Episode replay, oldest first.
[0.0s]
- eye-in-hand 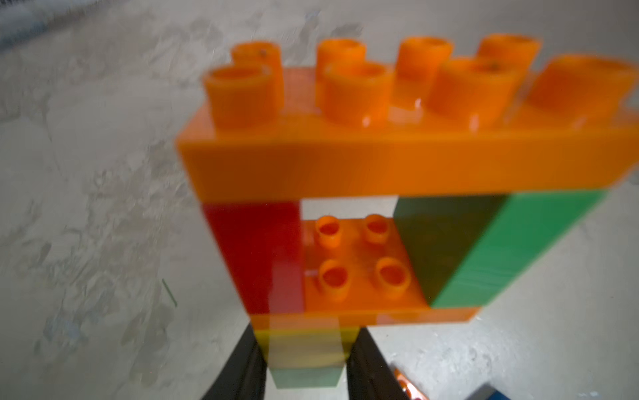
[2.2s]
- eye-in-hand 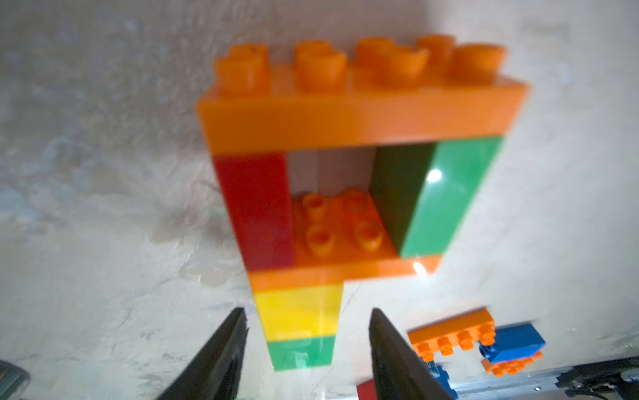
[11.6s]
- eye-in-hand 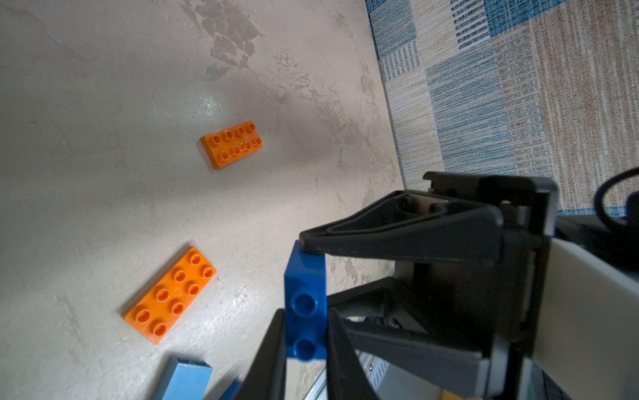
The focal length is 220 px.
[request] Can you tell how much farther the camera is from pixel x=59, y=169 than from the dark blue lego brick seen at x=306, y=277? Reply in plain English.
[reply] 6.5 cm.
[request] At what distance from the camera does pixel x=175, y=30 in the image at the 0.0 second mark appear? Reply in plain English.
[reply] Roughly 28.7 cm from the viewpoint.
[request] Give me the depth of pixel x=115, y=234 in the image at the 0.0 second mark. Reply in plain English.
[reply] Somewhere near 22.0 cm.
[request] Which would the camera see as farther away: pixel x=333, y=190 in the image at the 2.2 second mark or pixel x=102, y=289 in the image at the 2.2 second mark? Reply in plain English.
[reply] Pixel x=102, y=289 in the image at the 2.2 second mark is more distant.
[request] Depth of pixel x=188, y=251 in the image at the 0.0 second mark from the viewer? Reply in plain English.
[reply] Its depth is about 21.0 cm.
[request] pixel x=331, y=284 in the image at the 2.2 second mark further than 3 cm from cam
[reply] yes
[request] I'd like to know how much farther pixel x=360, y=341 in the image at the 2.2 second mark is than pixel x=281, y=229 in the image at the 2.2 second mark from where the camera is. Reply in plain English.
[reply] 13.1 cm, approximately.
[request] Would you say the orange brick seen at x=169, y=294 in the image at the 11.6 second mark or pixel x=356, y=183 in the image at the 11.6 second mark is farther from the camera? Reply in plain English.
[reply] I'd go with pixel x=356, y=183 in the image at the 11.6 second mark.
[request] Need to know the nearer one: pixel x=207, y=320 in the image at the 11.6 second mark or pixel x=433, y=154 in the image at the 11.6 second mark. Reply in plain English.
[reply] Pixel x=207, y=320 in the image at the 11.6 second mark is closer.
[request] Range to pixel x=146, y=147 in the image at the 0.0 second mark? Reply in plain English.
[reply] Approximately 24.4 cm.
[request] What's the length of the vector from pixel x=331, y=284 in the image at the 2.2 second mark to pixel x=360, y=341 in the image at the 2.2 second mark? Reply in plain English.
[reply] Roughly 14.9 cm.
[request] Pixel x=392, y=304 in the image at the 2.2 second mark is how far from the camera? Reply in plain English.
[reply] 15.4 cm.
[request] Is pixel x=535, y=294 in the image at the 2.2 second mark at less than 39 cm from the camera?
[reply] yes
